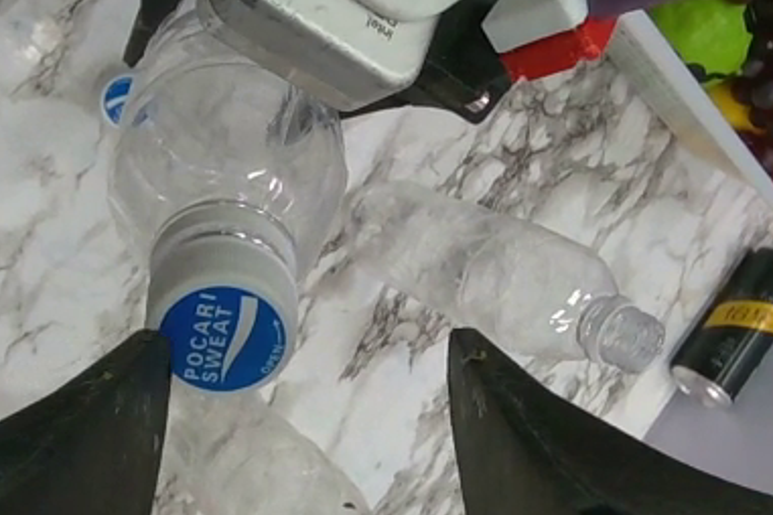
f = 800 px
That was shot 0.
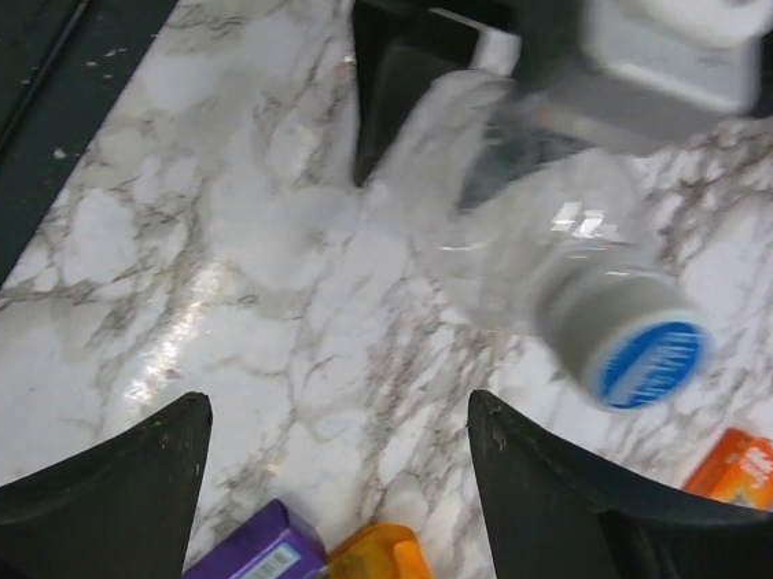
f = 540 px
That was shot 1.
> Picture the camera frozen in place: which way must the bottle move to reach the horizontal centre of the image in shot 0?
right
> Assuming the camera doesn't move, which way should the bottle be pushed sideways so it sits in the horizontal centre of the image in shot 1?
left
